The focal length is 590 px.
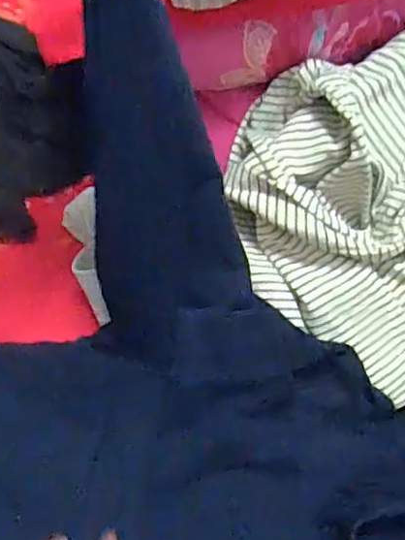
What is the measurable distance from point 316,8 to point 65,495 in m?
0.51

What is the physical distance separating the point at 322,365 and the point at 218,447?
12.6cm

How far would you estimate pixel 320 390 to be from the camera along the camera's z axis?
1.846 ft

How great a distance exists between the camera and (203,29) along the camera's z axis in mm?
537

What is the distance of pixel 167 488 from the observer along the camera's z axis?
0.55m

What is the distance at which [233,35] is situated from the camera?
0.55m

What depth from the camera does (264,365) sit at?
1.823 feet

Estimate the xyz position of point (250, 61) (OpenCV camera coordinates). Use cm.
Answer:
(4.6, -20.4, 57.9)

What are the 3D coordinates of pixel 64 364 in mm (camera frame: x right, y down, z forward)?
(-137, 94, 577)

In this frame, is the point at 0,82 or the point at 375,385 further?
the point at 0,82

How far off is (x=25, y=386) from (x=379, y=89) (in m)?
0.45

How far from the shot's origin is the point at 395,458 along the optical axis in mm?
565

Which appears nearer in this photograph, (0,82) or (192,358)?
(192,358)

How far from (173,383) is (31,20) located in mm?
581

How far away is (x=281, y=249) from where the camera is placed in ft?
1.90

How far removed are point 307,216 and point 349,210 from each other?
6.1 cm

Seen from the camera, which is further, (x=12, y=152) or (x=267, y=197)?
(x=12, y=152)

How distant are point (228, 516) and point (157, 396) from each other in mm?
129

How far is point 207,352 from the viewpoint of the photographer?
55.4cm

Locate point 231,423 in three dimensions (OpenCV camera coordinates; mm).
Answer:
(27, 147, 562)

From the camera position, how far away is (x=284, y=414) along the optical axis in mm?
562
